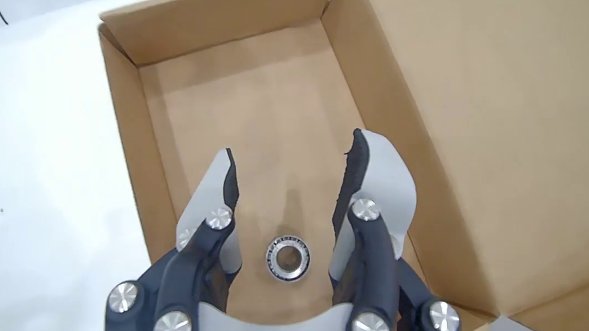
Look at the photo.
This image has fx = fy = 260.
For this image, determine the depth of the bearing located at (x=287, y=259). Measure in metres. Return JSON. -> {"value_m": 0.223}
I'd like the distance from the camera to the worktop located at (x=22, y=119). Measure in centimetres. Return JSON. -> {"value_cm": 24.4}
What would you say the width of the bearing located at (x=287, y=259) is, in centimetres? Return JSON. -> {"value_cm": 3.7}
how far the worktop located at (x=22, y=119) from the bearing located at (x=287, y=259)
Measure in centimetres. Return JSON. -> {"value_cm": 28.8}
